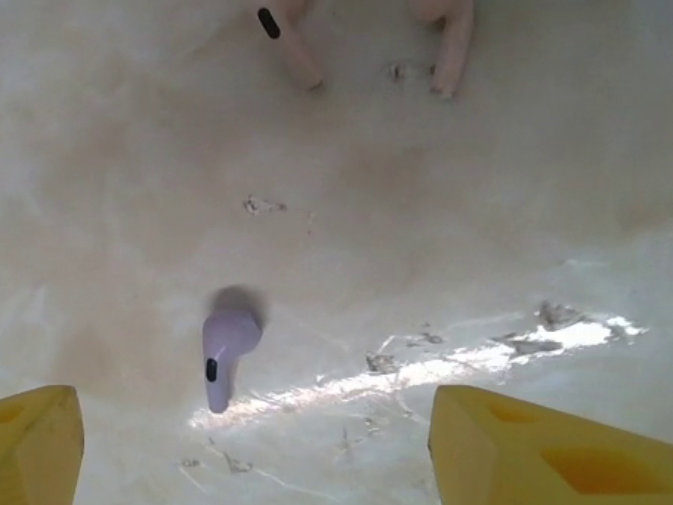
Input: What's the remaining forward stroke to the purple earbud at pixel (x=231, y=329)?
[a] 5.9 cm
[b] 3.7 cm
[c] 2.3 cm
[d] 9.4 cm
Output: a
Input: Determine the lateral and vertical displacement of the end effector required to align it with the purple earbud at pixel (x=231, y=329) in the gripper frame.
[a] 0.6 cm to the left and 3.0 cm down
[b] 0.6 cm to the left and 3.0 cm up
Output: a
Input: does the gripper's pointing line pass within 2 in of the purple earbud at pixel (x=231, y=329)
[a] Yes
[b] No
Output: a
